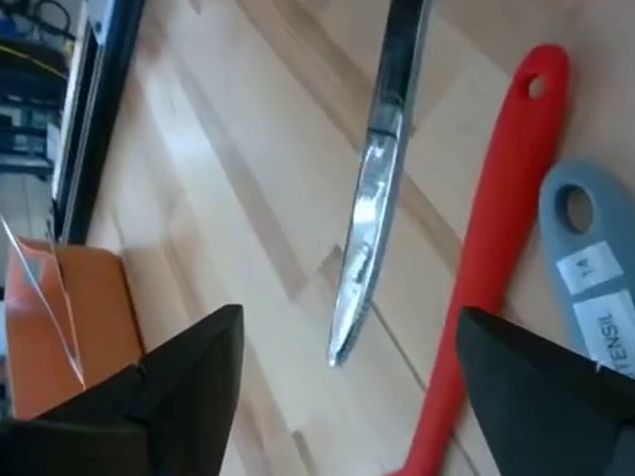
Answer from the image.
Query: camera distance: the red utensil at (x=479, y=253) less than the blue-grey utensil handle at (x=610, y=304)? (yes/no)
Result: no
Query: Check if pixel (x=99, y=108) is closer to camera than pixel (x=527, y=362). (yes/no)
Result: no
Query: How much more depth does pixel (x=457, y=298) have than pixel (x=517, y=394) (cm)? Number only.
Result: 6.2
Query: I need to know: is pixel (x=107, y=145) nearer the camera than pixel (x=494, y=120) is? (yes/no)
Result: no
